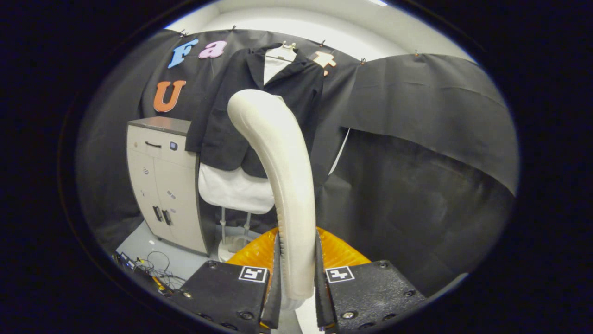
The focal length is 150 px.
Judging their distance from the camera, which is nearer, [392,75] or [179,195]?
[179,195]

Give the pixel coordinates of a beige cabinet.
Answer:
[164, 181]

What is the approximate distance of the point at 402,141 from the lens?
0.636 metres

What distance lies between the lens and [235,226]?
1.077m

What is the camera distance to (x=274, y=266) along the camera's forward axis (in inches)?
2.87

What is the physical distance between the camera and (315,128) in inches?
26.43

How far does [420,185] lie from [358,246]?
57.7 cm

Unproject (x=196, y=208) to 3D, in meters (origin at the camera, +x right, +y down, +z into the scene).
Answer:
(-0.474, 0.211, 0.533)

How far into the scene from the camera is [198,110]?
40.6 centimetres

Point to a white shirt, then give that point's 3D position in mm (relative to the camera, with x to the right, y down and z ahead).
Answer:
(234, 188), at (-261, 88, 540)

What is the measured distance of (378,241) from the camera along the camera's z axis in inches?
25.77

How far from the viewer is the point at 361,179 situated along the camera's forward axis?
0.919 m

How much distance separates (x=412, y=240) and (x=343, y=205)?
603 mm

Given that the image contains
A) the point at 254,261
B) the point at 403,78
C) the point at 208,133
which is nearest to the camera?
the point at 254,261

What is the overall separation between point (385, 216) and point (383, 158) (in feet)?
1.215

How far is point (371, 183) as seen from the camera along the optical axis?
818 mm

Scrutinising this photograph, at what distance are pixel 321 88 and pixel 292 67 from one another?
16.9cm

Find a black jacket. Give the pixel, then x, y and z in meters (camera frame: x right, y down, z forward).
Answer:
(217, 133), at (-0.289, -0.141, 0.451)

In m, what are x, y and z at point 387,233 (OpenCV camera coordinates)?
(0.466, 0.398, 0.621)

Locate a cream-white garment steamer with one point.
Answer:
(282, 171)

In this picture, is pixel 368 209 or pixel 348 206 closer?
pixel 368 209
